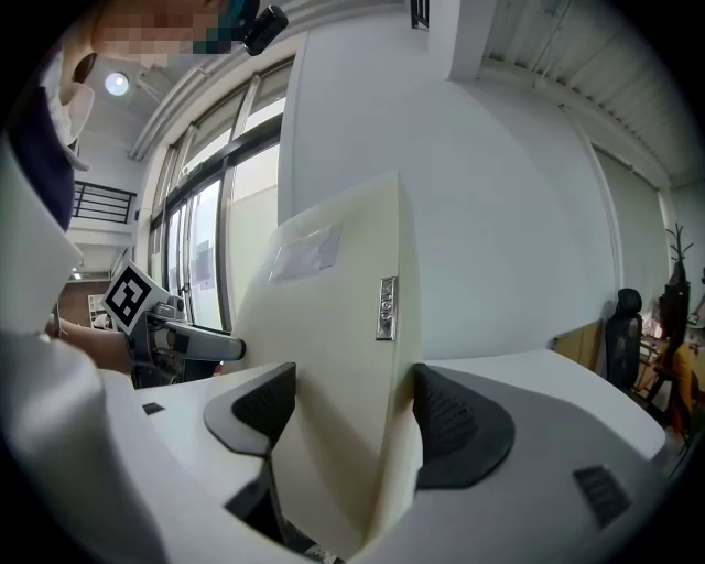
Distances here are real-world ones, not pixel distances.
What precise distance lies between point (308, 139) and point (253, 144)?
3.049 ft

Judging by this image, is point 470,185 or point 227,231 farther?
point 227,231

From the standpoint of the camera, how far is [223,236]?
127.9cm

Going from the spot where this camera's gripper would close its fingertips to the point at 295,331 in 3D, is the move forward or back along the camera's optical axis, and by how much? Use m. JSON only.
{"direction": "forward", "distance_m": 0.022}

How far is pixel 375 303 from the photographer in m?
0.11

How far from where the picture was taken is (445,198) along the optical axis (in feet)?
2.08

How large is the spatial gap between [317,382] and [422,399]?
0.07 m

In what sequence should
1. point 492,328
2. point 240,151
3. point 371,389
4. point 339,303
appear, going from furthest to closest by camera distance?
point 240,151, point 492,328, point 339,303, point 371,389

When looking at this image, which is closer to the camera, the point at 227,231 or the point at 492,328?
the point at 492,328

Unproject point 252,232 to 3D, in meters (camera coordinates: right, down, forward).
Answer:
(-0.834, -0.411, 1.239)

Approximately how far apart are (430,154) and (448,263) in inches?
20.78

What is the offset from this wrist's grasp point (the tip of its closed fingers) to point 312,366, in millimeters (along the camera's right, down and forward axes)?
(-22, 7, 3)

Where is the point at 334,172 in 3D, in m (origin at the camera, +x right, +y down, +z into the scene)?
(-0.092, -0.550, 0.743)

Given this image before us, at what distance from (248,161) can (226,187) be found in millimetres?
341

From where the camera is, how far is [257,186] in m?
1.25

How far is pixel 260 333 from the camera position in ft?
0.50

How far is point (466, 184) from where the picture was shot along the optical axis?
60.5cm

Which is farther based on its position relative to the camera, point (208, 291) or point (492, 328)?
point (208, 291)

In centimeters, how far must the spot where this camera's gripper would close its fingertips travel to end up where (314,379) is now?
2.5

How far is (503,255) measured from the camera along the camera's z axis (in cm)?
58.0

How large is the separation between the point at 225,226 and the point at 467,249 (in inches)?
72.83

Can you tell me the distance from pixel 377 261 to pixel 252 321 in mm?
150

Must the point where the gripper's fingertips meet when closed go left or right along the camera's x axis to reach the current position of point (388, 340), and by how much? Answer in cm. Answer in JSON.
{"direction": "right", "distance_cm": 2.8}

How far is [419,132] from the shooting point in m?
0.64

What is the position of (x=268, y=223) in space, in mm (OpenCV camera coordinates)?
(-668, -468, 1194)

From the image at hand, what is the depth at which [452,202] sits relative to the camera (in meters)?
0.63

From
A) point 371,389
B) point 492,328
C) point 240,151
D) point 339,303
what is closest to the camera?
point 371,389
